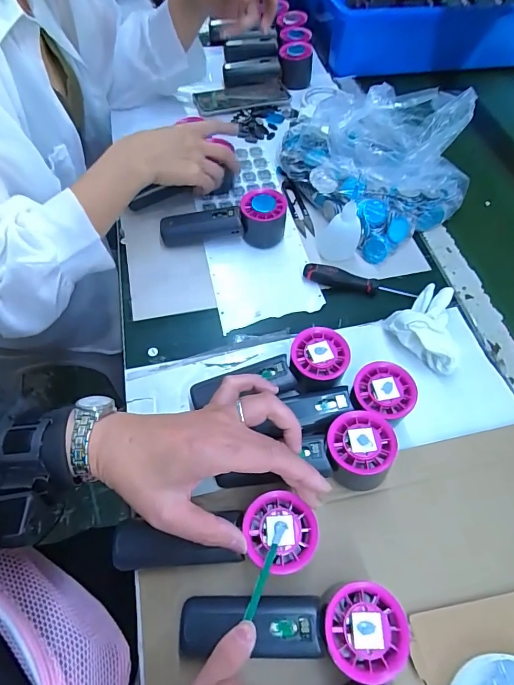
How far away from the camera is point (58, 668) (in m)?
0.292

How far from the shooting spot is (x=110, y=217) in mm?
466

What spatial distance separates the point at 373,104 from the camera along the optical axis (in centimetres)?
55.3

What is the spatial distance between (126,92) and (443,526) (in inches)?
29.40

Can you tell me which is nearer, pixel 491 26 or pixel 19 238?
pixel 19 238

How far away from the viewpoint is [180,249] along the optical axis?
51.5cm

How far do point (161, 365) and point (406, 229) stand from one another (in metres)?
0.354

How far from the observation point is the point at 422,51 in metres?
0.756

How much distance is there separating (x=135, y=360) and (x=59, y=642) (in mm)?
246

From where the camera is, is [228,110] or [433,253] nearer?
[433,253]

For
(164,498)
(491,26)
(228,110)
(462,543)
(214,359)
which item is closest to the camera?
(164,498)

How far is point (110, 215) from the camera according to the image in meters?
0.463

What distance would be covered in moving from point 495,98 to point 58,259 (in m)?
1.001

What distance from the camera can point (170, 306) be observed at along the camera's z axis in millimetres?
466

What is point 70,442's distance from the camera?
0.927 feet

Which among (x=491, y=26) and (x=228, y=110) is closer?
(x=228, y=110)

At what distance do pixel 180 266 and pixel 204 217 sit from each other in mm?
68

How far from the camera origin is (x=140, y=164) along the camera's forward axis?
0.428 meters

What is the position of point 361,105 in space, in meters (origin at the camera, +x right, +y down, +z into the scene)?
(0.148, -0.334, 0.557)

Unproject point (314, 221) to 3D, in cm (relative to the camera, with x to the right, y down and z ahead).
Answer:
(7.9, -16.6, 54.4)

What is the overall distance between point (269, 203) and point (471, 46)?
2.123 feet

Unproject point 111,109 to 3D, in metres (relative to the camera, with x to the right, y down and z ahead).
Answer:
(-0.245, -0.392, 0.663)

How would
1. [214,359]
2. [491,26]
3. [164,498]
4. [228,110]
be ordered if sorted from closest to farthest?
1. [164,498]
2. [214,359]
3. [228,110]
4. [491,26]
